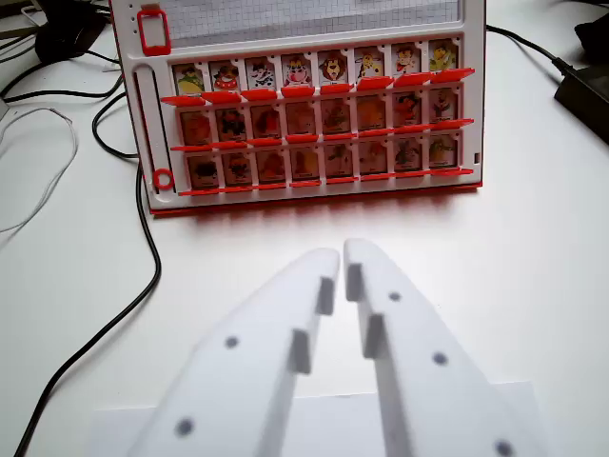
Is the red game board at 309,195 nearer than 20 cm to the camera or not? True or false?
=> False
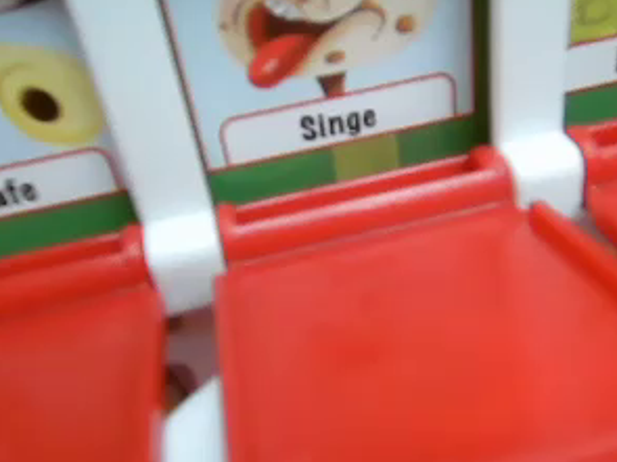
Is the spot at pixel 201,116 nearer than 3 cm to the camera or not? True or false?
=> False
